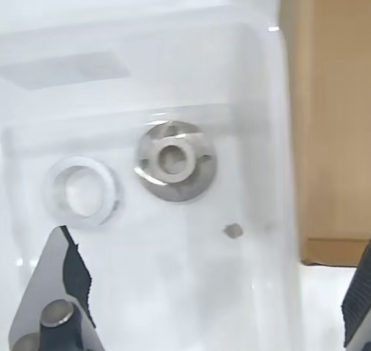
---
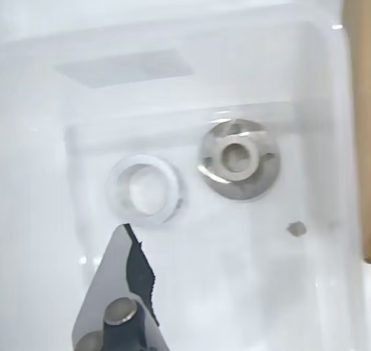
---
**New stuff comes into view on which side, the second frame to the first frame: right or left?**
Right.

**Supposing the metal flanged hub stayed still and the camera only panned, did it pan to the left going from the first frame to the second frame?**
Yes.

